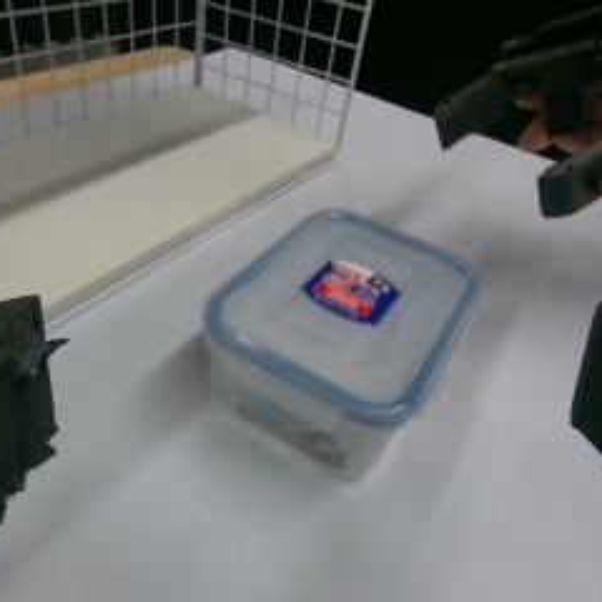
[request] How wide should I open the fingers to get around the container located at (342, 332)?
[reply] 92 millimetres
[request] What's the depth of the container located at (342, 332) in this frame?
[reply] 218 millimetres
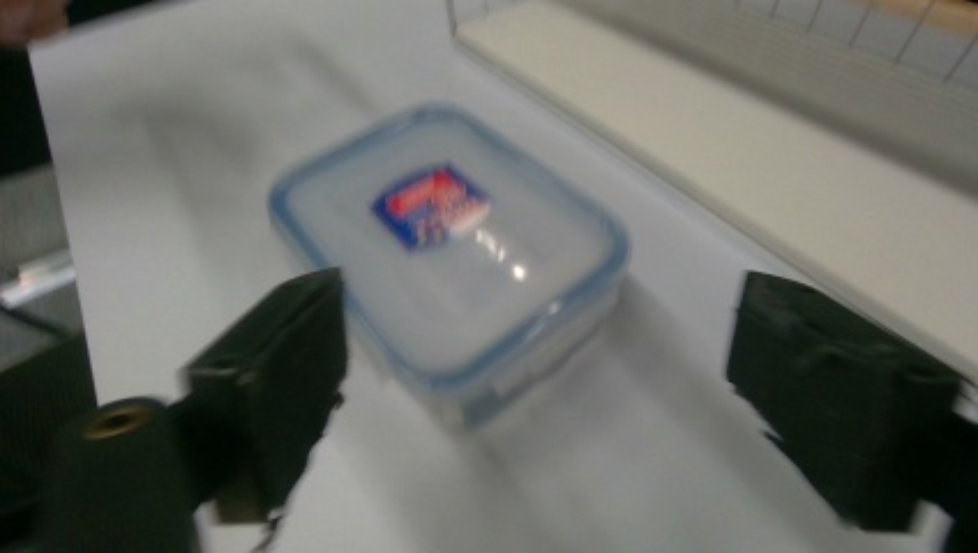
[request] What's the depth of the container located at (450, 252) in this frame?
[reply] 165 millimetres
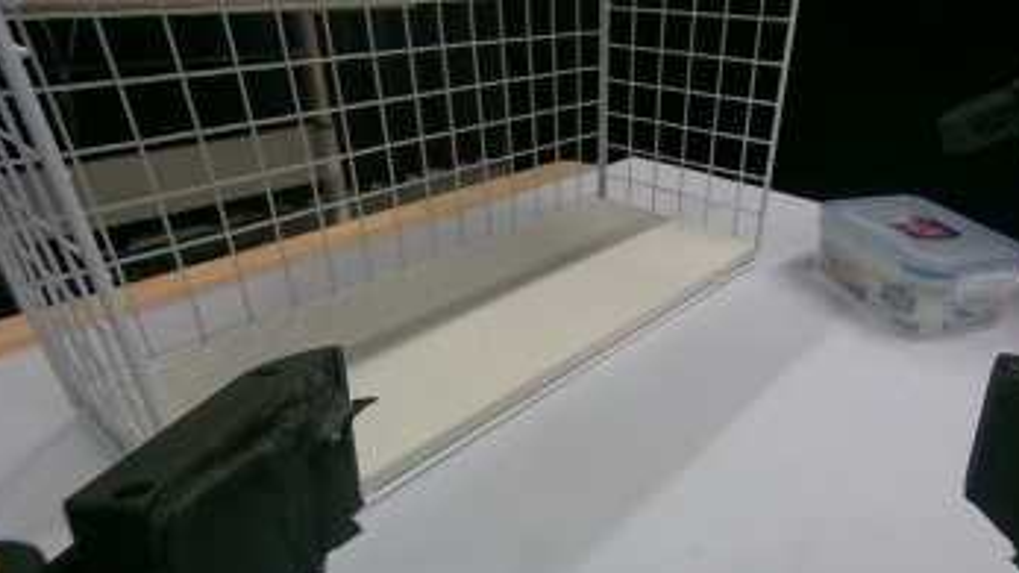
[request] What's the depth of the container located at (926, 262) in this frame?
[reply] 377 millimetres
